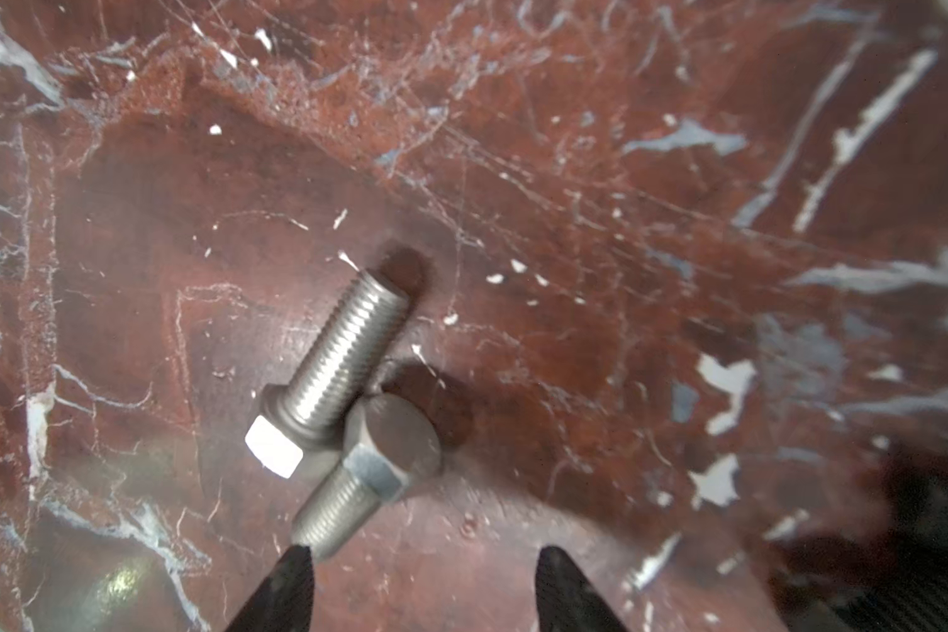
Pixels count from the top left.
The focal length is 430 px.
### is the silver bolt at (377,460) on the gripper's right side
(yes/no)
no

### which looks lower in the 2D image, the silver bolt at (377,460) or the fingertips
In the 2D image, the fingertips appear lower than the silver bolt at (377,460).

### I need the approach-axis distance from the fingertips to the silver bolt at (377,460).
0.9 centimeters more.

